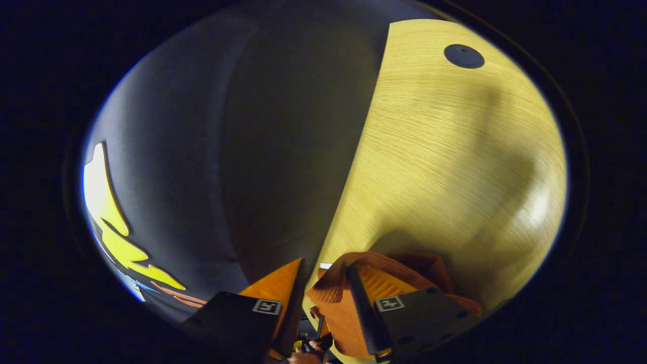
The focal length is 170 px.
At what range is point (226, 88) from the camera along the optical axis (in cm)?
11.4

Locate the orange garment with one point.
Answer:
[405,263]

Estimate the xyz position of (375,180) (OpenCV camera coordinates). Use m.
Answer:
(0.076, -0.009, 0.232)

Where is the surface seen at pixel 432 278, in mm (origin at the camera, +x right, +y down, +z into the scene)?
(113, 109, 114)

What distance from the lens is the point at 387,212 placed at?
21.0 centimetres

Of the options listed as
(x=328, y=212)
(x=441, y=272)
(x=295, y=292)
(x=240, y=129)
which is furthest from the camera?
(x=328, y=212)

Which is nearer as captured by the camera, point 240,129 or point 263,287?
point 263,287

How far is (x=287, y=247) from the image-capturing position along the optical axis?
0.965ft

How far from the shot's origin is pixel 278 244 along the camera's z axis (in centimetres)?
27.1

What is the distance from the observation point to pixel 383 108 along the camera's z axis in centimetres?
20.8

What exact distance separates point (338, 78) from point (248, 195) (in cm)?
21.3

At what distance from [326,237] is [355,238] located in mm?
112

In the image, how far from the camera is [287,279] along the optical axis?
0.10 meters

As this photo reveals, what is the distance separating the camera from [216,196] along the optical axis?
0.555ft

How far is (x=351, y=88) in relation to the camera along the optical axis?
7.53 inches

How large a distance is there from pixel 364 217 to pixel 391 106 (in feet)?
0.66

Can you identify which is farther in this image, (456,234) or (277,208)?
(277,208)

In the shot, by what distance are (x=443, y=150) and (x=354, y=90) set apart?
155mm
